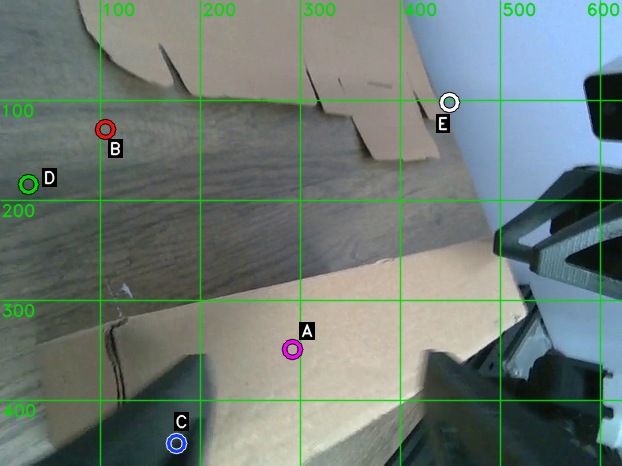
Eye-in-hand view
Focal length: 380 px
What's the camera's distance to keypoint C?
Keypoint C sits about 7.5 cm away.

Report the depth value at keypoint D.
25.3 cm, roughly.

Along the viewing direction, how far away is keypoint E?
72.6 cm, roughly.

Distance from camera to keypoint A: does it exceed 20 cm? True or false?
False.

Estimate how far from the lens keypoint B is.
That's 29.5 cm.

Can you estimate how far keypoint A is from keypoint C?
About 6.3 cm apart.

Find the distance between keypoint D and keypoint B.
Close to 7.1 cm.

